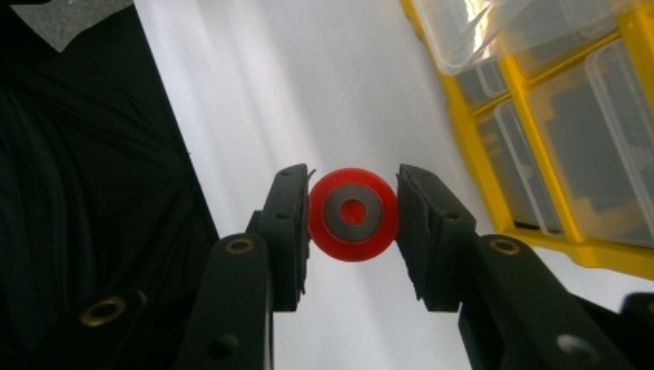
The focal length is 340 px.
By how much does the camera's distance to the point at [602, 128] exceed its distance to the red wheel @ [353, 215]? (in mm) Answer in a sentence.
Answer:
The additional distance from the camera to the point at [602, 128], beyond the red wheel @ [353, 215], is 101 mm.
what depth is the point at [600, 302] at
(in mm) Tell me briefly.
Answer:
The depth of the point at [600, 302] is 364 mm.
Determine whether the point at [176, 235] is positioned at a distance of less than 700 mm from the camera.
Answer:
yes
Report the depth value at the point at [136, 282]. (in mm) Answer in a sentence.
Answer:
Along the camera's viewing axis, the point at [136, 282] is 395 mm out.
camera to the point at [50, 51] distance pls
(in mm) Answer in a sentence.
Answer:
The range from the camera to the point at [50, 51] is 445 mm.
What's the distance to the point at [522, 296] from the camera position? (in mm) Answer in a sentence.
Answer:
From the lens, the point at [522, 296] is about 55 mm away.
